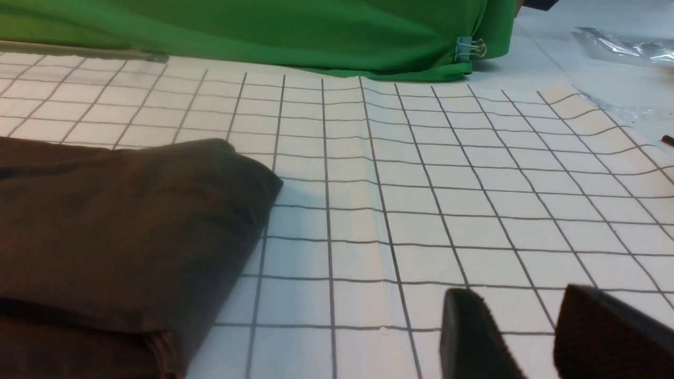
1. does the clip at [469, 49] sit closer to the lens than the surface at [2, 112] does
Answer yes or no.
No
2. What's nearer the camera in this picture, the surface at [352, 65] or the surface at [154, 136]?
surface at [154, 136]
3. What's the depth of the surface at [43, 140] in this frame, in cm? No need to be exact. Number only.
44
